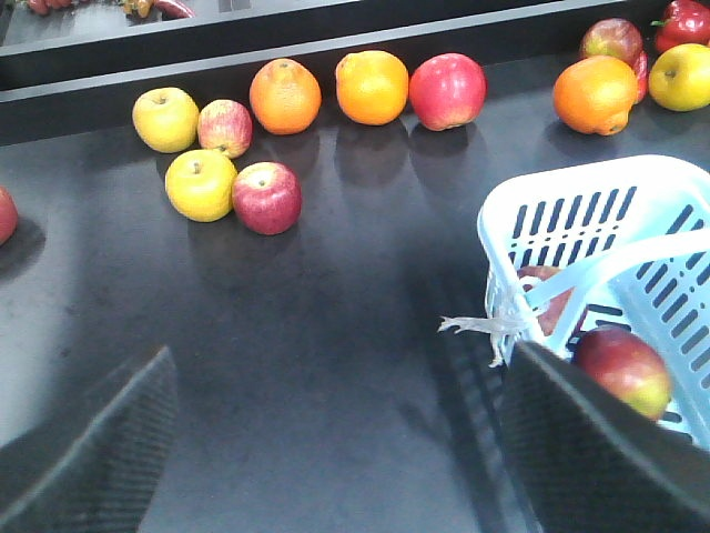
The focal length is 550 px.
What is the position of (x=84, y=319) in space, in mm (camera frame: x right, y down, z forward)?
(-265, 79, 576)

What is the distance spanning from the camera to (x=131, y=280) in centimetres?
60.3

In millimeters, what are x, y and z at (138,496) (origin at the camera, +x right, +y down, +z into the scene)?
(-37, 46, 102)

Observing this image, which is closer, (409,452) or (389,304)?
(409,452)

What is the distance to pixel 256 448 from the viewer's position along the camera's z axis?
48.5cm

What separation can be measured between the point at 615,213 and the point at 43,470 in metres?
0.517

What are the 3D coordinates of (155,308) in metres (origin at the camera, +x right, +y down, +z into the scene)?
(-0.193, 0.068, 0.579)

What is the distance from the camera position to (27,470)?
0.073 meters

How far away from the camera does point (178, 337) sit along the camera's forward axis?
55.6 cm

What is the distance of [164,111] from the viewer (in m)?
0.676

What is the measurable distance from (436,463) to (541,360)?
402 millimetres

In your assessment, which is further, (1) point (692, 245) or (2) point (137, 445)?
(1) point (692, 245)

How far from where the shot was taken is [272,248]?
619 mm

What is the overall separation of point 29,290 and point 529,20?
0.709 meters

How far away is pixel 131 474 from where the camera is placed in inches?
3.81

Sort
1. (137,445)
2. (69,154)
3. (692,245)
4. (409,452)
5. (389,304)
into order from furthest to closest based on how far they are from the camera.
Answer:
(69,154) > (389,304) > (409,452) > (692,245) > (137,445)

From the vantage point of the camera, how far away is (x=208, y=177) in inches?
23.93

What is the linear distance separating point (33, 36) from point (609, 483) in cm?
105.9

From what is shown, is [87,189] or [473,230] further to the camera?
[87,189]

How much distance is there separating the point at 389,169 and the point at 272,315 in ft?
0.801

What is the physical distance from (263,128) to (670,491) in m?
0.719

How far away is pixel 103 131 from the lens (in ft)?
2.500

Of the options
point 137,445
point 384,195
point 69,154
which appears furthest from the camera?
point 69,154
